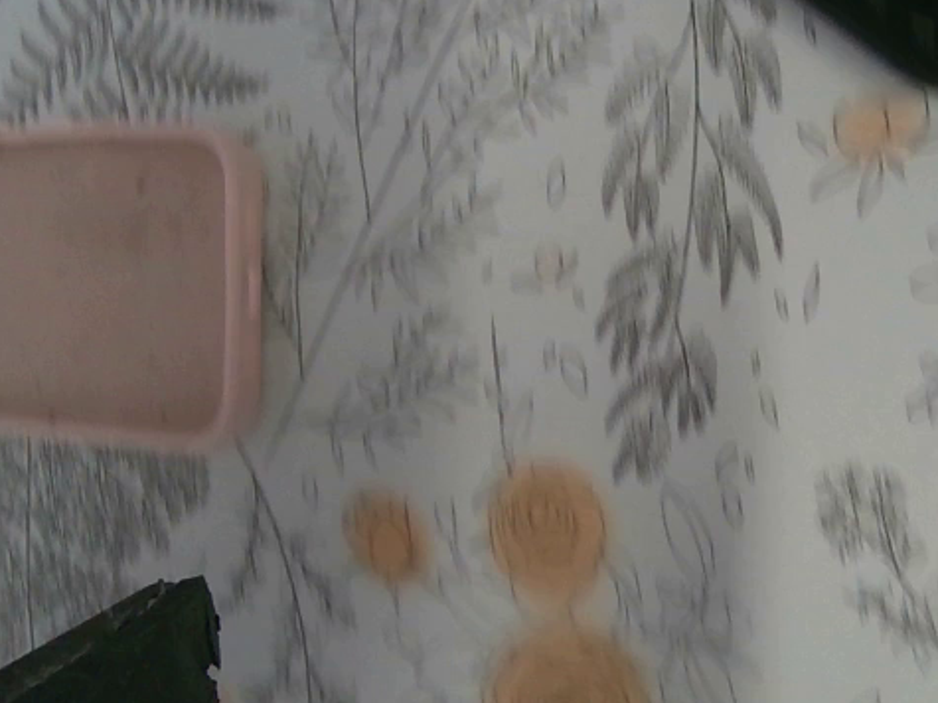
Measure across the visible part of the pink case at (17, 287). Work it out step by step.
True size ≈ 7.6 cm
Opposite edges: (16, 431), (19, 133)
Apparent size = √((19 - 16)² + (431 - 133)²) = 298 px
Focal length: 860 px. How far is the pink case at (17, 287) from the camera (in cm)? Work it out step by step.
Distance = focal length × true size / apparent size = 860 × 7.6 / 298 = 21.9 cm
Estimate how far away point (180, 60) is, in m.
0.206
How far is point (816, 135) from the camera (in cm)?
16.5
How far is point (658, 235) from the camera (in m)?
0.174
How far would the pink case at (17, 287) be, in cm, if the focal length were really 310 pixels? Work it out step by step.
Distance = focal length × true size / apparent size = 310 × 7.6 / 298 = 7.9 cm
